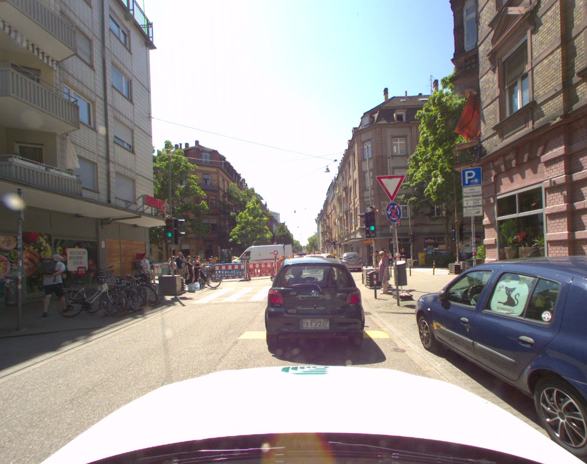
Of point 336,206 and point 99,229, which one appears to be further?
point 336,206

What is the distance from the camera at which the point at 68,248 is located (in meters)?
12.2

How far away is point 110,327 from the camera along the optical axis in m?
6.87

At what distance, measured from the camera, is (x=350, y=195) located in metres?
42.6

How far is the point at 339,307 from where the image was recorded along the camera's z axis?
450 centimetres

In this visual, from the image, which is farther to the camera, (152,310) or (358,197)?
(358,197)

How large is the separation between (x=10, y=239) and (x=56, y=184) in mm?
2247

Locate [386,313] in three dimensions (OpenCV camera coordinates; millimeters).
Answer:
(2393, 2081, 7329)

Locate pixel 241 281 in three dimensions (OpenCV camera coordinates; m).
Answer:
(-3.26, 3.05, 18.10)

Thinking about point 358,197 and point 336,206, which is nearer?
point 358,197

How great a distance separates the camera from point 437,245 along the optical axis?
36589 millimetres

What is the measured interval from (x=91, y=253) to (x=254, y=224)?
2565 cm

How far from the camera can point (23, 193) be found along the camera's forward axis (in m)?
9.10

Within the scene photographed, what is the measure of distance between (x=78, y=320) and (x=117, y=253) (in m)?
8.73

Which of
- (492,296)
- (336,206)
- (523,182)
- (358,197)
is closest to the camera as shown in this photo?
(492,296)

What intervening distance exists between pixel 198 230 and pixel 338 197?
27.9 meters

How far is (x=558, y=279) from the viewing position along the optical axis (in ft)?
7.95

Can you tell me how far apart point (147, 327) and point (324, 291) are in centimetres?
465

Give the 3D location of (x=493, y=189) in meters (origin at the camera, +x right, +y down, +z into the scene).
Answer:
(6.93, -1.44, 10.07)

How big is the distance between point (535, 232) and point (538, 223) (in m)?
0.27

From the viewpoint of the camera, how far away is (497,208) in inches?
397

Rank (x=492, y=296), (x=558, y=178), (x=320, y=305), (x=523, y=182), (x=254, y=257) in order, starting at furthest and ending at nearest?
(x=254, y=257), (x=523, y=182), (x=558, y=178), (x=320, y=305), (x=492, y=296)

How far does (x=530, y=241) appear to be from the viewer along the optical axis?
8.37 metres
